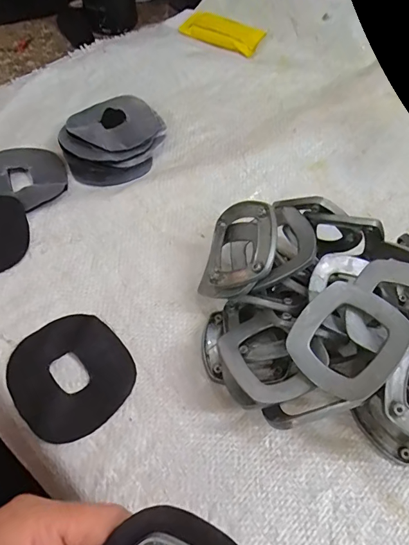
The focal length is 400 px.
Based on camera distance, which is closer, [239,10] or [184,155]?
[184,155]

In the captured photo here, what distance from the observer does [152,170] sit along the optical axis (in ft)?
1.248

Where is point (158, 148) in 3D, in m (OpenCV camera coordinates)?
(-0.044, -0.120, 0.391)

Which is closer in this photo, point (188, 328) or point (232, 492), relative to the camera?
point (232, 492)

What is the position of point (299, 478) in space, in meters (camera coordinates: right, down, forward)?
(0.058, 0.125, 0.244)

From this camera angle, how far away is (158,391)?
26.8 cm

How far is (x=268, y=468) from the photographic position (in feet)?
0.810

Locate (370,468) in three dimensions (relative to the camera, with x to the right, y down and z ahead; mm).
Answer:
(102, 121, 248)

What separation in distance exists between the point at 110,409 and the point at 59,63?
15.86 inches

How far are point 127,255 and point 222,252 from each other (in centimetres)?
8.0

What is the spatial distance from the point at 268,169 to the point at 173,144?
0.099m

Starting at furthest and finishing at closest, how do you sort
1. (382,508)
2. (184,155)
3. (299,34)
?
(299,34) → (184,155) → (382,508)

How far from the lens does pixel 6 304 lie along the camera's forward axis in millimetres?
298

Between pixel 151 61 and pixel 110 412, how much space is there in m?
0.394

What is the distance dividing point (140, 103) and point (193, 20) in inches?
8.71

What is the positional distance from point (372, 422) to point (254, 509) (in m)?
0.092

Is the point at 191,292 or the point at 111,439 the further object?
the point at 191,292

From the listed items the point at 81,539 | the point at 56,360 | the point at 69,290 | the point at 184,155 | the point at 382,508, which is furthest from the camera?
the point at 184,155

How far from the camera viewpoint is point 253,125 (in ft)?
1.343

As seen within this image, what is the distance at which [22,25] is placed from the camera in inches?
21.01

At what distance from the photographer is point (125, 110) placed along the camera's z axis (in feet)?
1.280

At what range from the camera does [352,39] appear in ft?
1.575

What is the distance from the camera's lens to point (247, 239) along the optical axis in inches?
11.58
